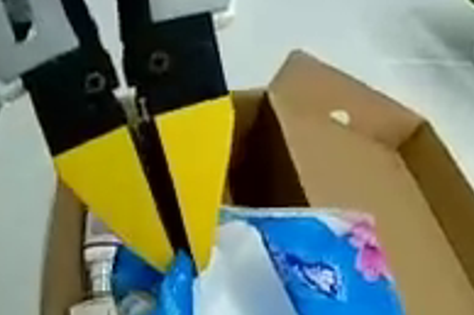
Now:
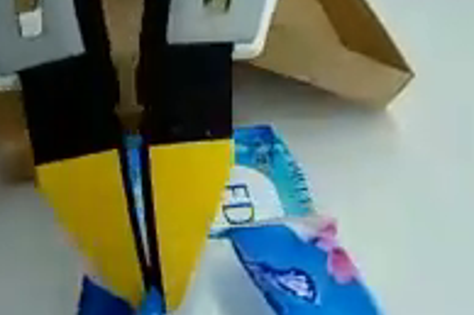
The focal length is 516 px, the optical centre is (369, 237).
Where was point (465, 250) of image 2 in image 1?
out of view
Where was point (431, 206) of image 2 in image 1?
out of view
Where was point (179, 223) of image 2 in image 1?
moved
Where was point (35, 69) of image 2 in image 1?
on the gripper
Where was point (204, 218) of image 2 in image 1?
moved
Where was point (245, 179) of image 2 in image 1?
out of view
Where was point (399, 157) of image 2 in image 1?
out of view
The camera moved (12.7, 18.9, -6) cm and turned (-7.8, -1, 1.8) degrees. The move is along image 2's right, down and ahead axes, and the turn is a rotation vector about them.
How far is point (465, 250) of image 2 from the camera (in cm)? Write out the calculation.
Match in image 1: out of view, so can't triangulate
Estimated depth ≈ 33.9 cm
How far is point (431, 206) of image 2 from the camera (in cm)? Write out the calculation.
Match in image 1: out of view, so can't triangulate
Estimated depth ≈ 35.6 cm
